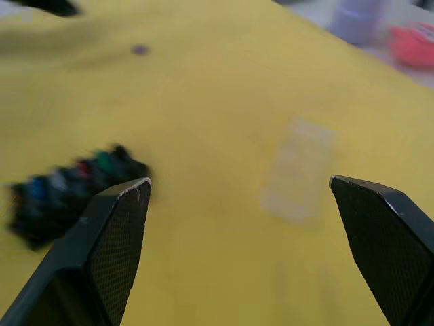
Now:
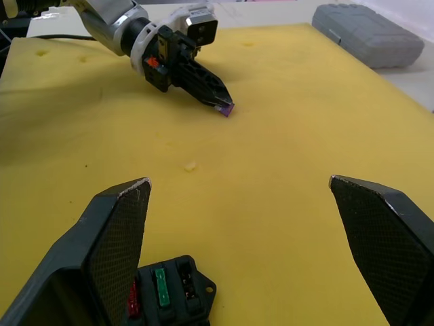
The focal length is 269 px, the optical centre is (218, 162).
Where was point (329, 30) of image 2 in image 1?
out of view
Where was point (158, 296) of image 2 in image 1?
moved
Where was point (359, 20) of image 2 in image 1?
out of view
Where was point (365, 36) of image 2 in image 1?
out of view
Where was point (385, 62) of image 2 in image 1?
out of view
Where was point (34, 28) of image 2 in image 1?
out of view
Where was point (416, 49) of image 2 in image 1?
out of view
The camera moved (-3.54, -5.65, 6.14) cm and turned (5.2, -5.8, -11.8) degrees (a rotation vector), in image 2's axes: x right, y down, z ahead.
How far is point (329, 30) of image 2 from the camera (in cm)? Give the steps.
Match in image 1: out of view, so can't triangulate
Estimated depth ≈ 54.0 cm
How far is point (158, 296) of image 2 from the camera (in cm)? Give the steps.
Match in image 1: it moved, so can't triangulate
Estimated depth ≈ 14.6 cm
